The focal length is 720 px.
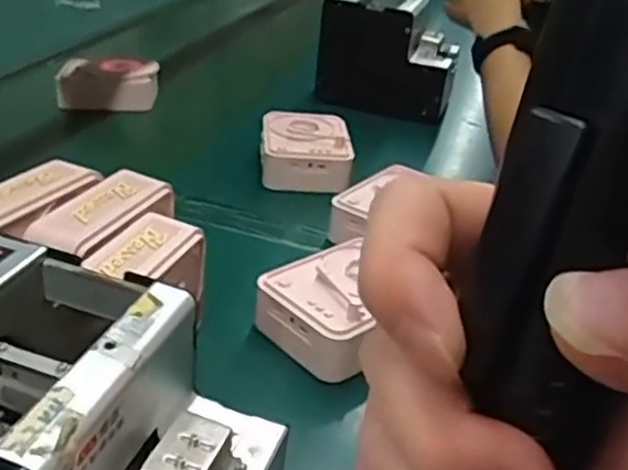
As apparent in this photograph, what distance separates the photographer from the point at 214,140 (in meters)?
1.098

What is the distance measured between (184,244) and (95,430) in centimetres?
22.5

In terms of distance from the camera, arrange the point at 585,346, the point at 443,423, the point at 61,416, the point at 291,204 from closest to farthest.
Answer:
the point at 585,346 < the point at 443,423 < the point at 61,416 < the point at 291,204

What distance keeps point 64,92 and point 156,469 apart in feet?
2.544

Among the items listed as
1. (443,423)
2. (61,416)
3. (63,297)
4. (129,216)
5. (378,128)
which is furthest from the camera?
(378,128)

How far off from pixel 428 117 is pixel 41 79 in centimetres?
67.8

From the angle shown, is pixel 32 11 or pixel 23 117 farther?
pixel 32 11

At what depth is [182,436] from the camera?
32.4 centimetres

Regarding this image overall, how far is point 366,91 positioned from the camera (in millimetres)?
995

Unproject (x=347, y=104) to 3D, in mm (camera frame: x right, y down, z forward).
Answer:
(47, -186, 1024)

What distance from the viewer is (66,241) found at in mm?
473

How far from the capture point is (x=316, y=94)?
3.384 feet

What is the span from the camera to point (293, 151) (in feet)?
2.530

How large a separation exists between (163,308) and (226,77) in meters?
0.903

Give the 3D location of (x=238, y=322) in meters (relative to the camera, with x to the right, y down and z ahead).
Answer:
(-0.076, 0.089, 0.726)

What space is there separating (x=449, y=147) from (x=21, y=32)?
1.162 metres

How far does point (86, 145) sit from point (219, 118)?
0.224 meters

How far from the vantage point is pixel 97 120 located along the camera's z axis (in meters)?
0.990

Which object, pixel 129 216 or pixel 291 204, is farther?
pixel 291 204

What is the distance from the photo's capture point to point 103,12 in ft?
5.363

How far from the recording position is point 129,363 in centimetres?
30.1

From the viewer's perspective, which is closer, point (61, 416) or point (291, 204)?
point (61, 416)

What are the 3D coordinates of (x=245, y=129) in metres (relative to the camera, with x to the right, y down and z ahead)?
(-0.103, -0.158, 1.081)
